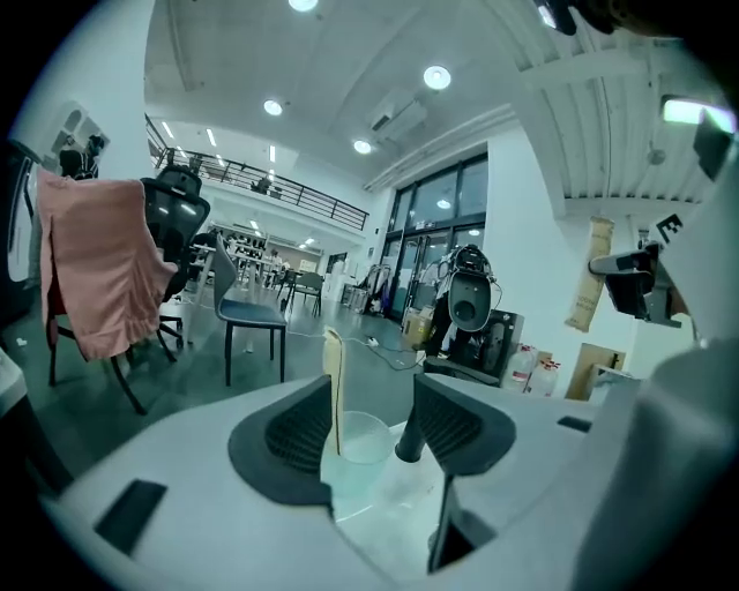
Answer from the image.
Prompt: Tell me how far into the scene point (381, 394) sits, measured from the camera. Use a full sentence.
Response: The distance between the lens and point (381, 394) is 46.3 inches.

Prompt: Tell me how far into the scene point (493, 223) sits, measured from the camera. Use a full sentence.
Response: The distance between the lens and point (493, 223) is 99.5 inches.

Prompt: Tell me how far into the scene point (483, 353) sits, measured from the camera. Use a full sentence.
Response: The distance between the lens and point (483, 353) is 64.9 inches.

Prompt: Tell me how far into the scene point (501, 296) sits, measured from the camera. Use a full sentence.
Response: The distance between the lens and point (501, 296) is 90.3 inches.

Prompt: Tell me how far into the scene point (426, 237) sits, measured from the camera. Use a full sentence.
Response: The distance between the lens and point (426, 237) is 165.4 inches.

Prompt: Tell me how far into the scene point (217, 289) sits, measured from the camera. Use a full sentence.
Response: The distance between the lens and point (217, 289) is 26.8 inches.

